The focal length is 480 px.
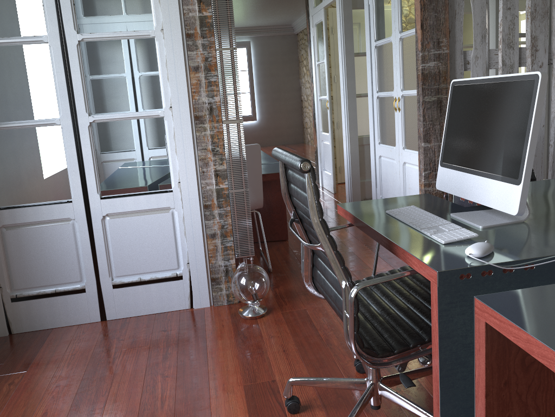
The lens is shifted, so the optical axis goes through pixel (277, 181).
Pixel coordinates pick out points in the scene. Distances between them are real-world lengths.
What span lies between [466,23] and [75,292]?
7.15 metres

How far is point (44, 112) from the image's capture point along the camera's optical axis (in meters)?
2.58

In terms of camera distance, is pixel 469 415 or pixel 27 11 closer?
pixel 469 415

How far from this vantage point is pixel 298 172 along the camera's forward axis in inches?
60.4

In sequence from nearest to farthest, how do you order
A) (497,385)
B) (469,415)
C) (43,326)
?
(497,385) < (469,415) < (43,326)

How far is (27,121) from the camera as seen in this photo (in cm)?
257

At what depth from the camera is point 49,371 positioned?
2297 millimetres

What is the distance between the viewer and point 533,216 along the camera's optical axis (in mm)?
1645

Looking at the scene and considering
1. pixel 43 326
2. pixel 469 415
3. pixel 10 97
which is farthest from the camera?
pixel 43 326

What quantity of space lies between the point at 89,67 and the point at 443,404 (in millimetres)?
2300

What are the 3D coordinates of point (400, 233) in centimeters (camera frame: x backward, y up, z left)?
(-158, -17, -40)

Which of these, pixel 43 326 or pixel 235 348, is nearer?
pixel 235 348

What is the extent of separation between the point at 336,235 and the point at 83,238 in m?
2.15

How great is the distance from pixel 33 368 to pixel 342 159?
4783mm

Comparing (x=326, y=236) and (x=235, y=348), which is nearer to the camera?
(x=326, y=236)

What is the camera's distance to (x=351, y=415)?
1.58 m

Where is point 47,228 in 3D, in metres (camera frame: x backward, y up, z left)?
(-2.68, -0.26, 1.28)

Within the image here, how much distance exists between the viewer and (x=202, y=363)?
2.26 m

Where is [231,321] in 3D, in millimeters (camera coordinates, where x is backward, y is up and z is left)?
(-2675, -776, 255)

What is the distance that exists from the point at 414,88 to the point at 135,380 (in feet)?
8.70

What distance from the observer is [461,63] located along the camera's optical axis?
9.39 ft

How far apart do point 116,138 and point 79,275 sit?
0.82 meters

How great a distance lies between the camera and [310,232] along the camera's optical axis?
5.60ft
